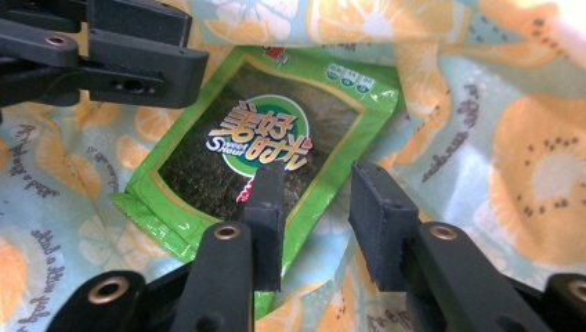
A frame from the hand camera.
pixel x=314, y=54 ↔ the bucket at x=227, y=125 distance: Not in this picture
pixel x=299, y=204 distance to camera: 6 in
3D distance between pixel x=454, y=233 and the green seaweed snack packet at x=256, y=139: 5 in
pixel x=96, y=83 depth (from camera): 4 in
